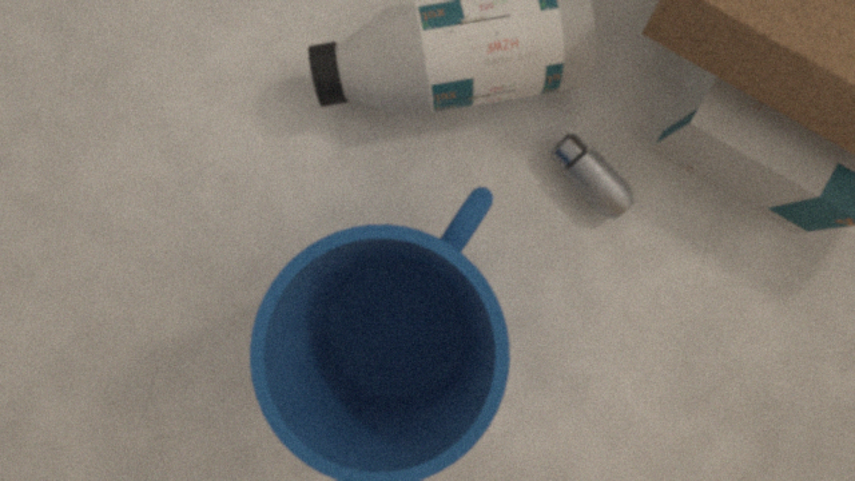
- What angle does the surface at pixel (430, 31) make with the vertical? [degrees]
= 85
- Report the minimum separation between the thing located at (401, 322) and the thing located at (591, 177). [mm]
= 57
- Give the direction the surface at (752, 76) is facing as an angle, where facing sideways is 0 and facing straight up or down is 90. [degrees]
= 17
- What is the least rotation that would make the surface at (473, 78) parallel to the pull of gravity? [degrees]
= 41
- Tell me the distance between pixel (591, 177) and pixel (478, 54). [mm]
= 84
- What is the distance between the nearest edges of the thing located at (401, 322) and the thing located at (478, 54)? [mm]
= 52
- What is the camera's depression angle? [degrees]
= 86
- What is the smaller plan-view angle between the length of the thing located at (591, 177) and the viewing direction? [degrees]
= 41
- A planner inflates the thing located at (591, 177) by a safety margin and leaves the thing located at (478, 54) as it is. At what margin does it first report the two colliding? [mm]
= 22
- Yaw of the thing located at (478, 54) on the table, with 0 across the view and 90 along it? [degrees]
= 10
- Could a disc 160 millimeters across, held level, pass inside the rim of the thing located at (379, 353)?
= nope
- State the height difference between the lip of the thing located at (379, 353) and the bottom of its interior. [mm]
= 113
